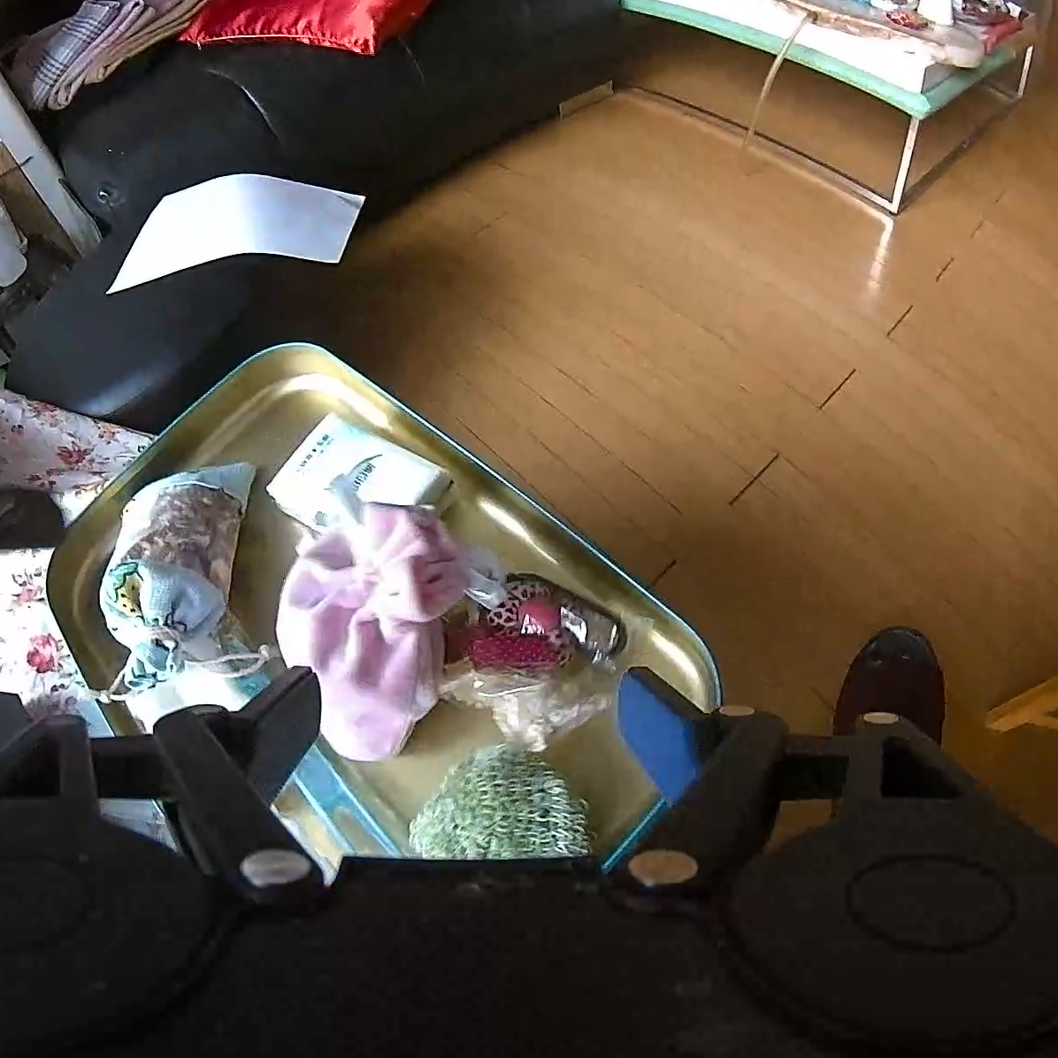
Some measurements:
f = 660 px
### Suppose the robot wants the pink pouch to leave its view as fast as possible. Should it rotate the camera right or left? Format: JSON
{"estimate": "right"}

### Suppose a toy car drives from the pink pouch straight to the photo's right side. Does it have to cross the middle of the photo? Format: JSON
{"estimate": "yes"}

